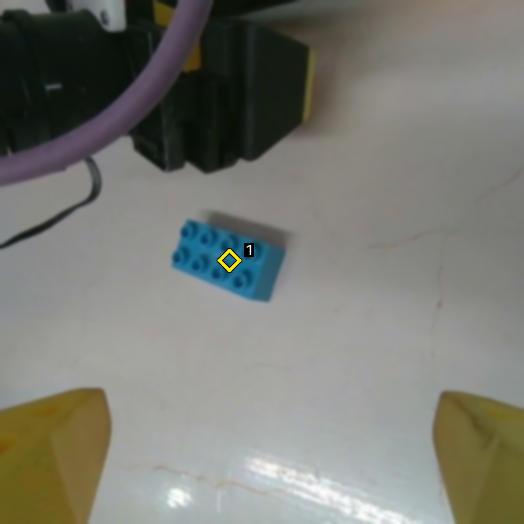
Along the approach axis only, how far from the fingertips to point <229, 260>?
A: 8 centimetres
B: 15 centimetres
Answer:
B
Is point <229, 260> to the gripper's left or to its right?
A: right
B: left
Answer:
B
